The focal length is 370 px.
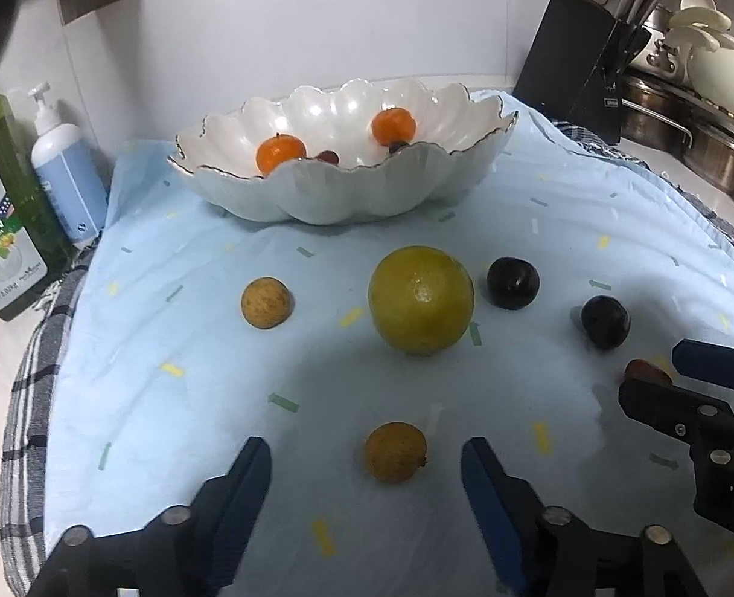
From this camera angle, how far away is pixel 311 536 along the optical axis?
0.111 meters

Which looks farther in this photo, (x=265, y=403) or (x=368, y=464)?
(x=265, y=403)

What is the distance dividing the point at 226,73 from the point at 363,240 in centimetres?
28.4

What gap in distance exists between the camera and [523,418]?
0.141 m

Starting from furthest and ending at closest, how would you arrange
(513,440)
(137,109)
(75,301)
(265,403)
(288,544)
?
(137,109), (75,301), (265,403), (513,440), (288,544)

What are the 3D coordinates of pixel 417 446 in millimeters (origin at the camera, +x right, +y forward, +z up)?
(18, 123, -52)

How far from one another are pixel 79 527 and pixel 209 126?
13.89 inches

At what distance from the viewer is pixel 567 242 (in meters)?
0.232

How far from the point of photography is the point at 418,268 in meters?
0.152

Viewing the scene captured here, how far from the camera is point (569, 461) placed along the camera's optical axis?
12.3cm

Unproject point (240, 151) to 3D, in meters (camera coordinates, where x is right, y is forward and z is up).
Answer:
(-0.125, 0.340, 0.151)

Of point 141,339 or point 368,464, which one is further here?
point 141,339

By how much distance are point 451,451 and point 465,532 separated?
33mm

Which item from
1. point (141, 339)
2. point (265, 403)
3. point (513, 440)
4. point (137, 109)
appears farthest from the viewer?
point (137, 109)

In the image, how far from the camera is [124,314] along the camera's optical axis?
0.208 metres

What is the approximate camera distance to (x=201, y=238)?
0.268 m

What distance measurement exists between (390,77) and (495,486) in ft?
1.628

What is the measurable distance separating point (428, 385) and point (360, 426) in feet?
0.115

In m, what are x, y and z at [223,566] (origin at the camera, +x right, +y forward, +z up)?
(-0.032, 0.061, -0.057)

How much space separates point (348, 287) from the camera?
0.210m

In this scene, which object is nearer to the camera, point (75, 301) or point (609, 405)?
point (609, 405)

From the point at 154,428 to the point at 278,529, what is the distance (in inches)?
3.12

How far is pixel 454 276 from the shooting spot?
0.153 meters
